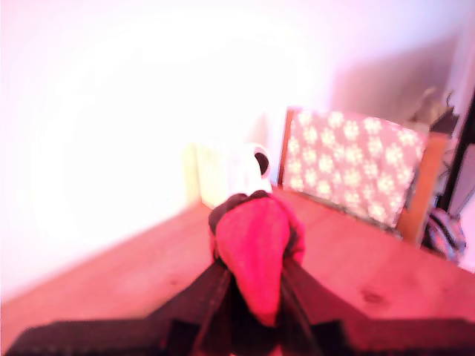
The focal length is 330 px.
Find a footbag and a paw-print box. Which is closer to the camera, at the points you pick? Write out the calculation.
Footbag: pixel (252, 248), depth ≈ 10.1 cm
Paw-print box: pixel (352, 164), depth ≈ 63.3 cm
Compare the depths: 10.1 < 63.3
Closer to the camera: footbag
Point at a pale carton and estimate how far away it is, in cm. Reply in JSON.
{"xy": [209, 174], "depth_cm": 66.7}
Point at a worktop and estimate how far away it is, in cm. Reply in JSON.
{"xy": [134, 268], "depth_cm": 56.5}
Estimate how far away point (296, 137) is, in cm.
69.4
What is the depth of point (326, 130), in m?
0.645
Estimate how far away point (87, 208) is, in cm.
55.6
